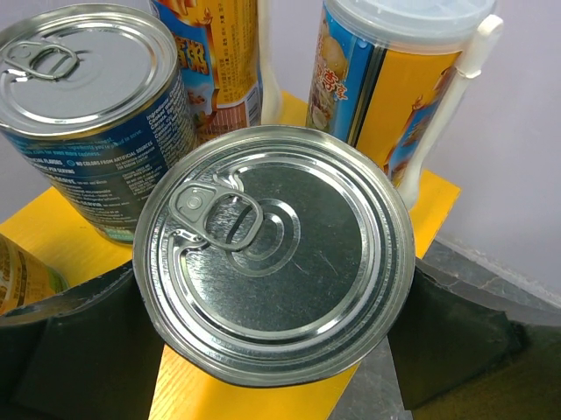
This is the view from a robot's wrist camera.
Operator: Determine the left-right offset of the white lid @ [417, 22] from the fingertips. (Unit: centimetres)
Robot: That's 4.9 cm right.
Operator: Would moving the gripper 7 cm in its pointing direction leave it still before the white lid @ [417, 22]?
Robot: No.
Operator: How close are the fingertips to the can @ [94, 111], distance-wise, in centimetres?
Robot: 9.4 cm in a straight line.
